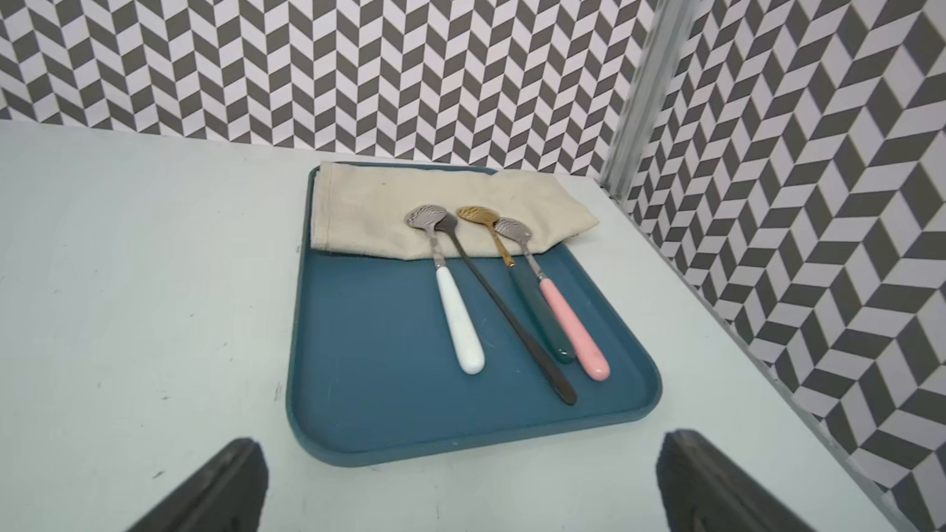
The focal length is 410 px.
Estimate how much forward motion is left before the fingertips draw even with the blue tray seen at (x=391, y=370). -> 11.6 cm
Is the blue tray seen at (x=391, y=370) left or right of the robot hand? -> left
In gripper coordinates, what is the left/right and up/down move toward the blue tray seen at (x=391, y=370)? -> left: 2.3 cm, down: 10.2 cm
